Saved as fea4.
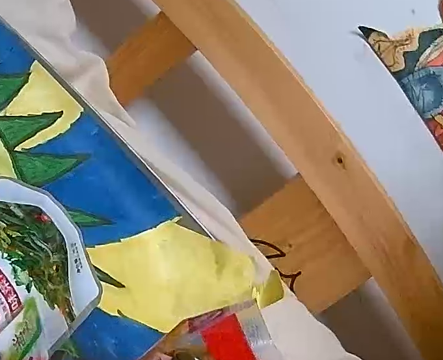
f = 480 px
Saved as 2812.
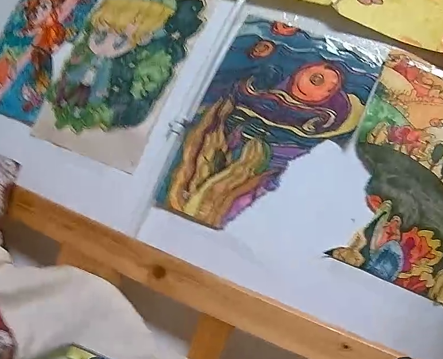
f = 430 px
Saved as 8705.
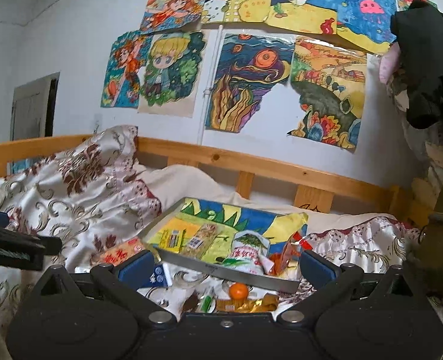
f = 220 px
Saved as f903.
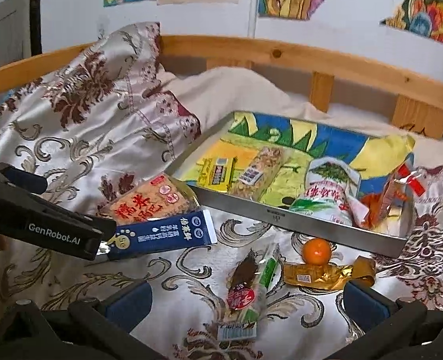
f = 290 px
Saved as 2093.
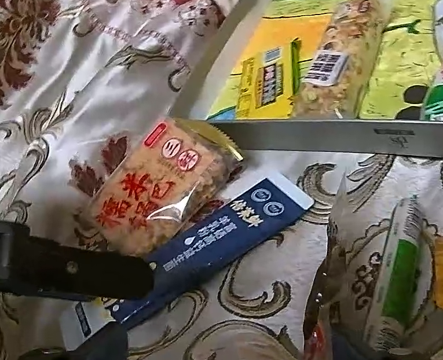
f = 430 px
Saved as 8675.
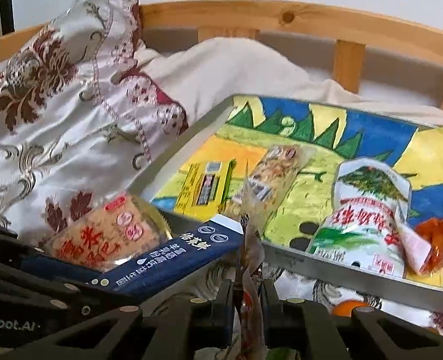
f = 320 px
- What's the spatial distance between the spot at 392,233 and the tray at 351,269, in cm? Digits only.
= 7.0
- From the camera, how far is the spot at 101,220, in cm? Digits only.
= 28.7
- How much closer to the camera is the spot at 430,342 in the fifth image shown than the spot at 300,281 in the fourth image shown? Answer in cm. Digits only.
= 11.6
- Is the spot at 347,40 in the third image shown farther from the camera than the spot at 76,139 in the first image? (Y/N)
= Y
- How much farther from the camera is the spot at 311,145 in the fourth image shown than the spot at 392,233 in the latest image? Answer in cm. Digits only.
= 26.9
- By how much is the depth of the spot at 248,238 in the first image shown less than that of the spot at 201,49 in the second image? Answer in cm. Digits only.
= 30.2
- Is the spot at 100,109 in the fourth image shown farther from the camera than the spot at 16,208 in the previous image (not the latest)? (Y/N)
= Y
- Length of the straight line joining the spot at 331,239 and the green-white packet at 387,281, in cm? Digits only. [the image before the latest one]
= 5.6
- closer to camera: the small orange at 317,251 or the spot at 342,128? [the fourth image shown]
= small orange at 317,251
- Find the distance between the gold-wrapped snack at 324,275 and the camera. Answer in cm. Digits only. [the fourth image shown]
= 27.9
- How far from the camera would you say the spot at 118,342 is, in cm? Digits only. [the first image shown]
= 24.4
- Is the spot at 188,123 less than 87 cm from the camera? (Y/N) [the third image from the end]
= Y
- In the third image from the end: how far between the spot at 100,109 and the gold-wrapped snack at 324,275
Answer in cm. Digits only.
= 51.2
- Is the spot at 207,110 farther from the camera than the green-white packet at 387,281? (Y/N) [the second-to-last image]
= Y
